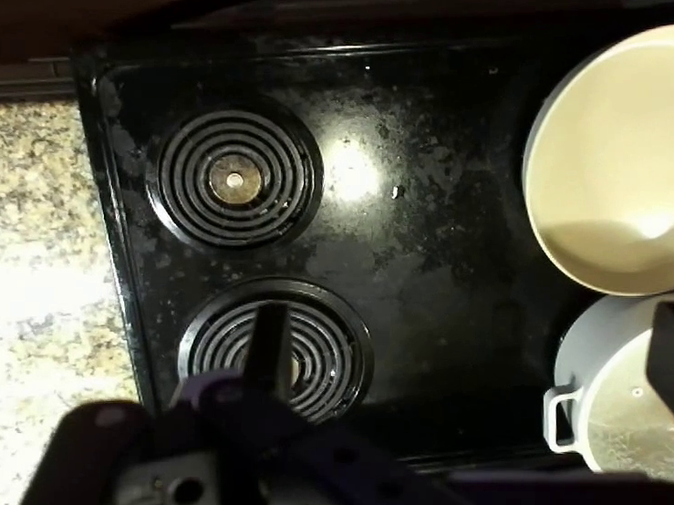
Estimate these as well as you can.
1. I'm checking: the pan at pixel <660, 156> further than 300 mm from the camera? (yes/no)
yes
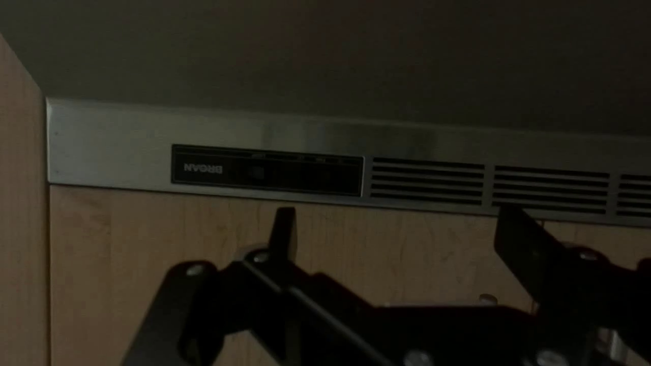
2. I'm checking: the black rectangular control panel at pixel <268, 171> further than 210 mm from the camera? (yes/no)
yes
